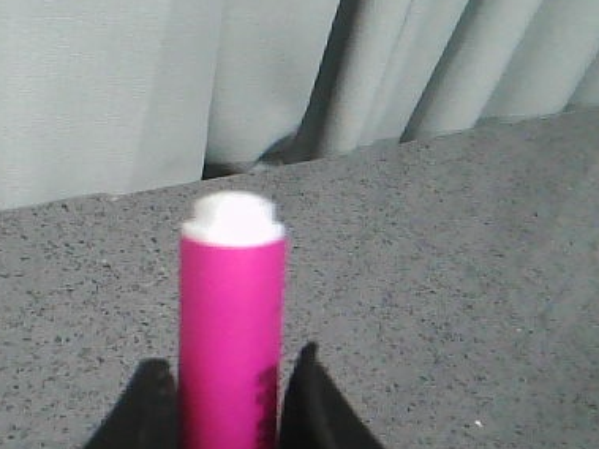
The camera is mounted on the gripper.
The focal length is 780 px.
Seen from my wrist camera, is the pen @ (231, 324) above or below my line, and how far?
2.4 centimeters up

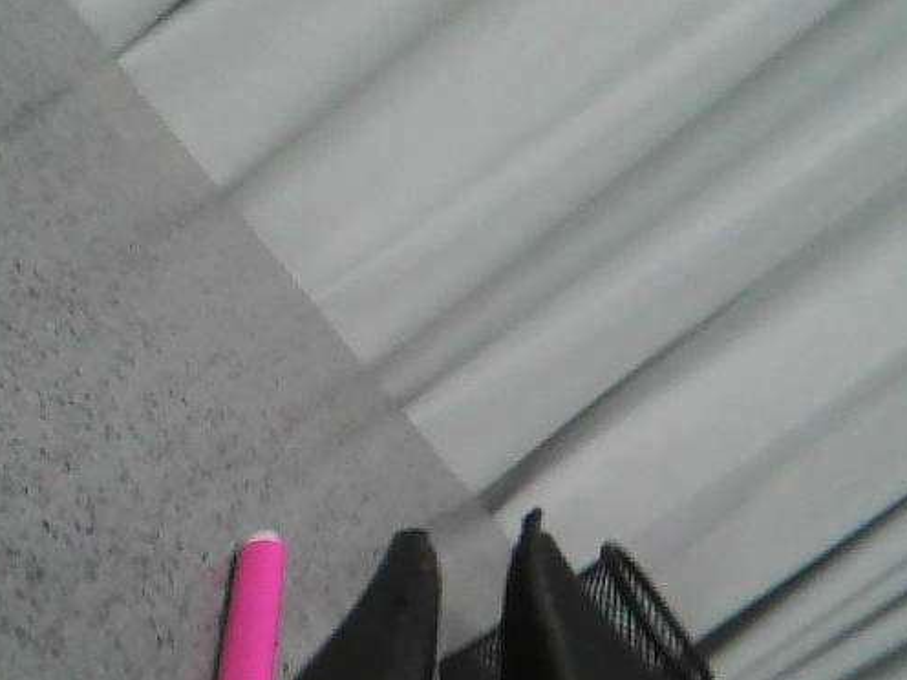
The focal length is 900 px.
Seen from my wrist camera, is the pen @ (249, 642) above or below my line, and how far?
10.8 centimeters down

